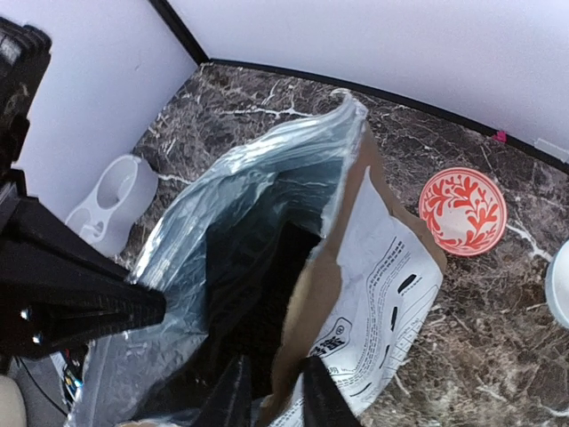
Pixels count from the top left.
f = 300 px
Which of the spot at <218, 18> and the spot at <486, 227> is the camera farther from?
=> spot at <218, 18>
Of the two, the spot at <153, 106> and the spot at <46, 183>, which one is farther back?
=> spot at <153, 106>
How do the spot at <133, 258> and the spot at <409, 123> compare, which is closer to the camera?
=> spot at <409, 123>
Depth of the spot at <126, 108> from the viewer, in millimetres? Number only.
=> 673
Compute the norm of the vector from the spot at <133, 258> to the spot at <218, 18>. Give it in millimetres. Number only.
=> 543
